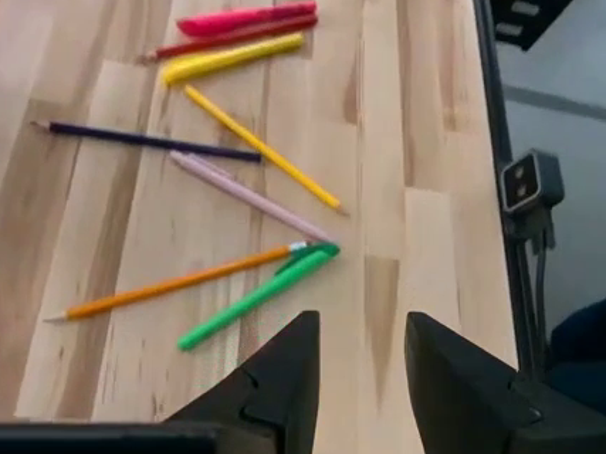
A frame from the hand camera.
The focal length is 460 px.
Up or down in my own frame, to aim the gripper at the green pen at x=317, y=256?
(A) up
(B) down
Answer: B
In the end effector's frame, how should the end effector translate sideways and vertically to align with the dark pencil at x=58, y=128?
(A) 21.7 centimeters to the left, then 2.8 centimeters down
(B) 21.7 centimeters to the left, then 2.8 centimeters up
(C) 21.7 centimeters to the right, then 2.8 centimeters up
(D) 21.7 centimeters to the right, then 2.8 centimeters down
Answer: B
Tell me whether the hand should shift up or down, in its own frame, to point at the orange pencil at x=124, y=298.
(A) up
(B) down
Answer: B
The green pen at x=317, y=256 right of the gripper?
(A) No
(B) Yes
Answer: A
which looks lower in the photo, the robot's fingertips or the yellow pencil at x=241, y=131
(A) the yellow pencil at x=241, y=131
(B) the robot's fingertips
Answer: B
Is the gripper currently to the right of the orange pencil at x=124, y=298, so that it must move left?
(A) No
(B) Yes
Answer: B
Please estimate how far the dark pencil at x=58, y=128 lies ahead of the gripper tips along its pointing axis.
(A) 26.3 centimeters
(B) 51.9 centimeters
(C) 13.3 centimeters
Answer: A
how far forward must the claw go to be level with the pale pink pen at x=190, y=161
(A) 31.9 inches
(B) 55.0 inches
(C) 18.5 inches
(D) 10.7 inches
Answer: D
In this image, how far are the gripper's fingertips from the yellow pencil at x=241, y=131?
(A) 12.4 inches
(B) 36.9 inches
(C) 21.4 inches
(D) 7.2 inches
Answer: A
